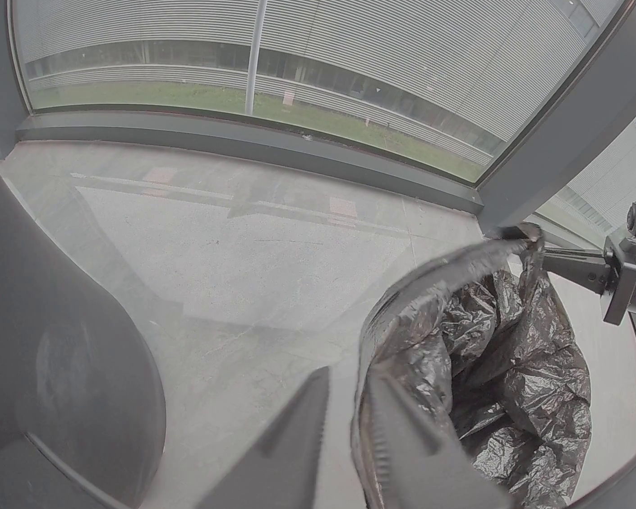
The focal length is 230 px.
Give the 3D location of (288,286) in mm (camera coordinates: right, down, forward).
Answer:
(-47, 51, 372)

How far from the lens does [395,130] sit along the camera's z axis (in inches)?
19.32

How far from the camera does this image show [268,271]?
37.6cm

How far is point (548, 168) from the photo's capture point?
36.0cm

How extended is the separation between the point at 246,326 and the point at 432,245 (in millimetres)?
417

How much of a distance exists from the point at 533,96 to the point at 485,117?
0.457 feet

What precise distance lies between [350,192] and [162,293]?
411 mm

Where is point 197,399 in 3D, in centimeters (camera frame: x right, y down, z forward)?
(-16.1, 18.8, 26.2)

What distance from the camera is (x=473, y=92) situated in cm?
37.6

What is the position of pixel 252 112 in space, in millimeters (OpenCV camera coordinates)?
(-154, -319, 473)

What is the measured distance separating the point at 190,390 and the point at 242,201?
32.2 centimetres

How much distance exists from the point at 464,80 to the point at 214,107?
1.829 ft

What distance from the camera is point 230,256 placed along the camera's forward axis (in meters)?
0.374

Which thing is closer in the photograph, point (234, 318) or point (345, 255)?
point (234, 318)

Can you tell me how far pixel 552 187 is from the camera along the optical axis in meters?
0.370

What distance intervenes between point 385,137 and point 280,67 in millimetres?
287

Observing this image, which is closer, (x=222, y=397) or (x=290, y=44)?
(x=222, y=397)

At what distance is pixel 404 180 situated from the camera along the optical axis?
0.516m

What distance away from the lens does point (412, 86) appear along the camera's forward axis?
396 millimetres

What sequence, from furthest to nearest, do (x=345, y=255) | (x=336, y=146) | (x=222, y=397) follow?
(x=336, y=146) → (x=345, y=255) → (x=222, y=397)

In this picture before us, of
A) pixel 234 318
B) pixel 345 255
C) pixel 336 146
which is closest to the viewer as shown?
pixel 234 318

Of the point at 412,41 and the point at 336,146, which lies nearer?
the point at 412,41

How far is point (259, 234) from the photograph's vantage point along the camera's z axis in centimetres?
40.6
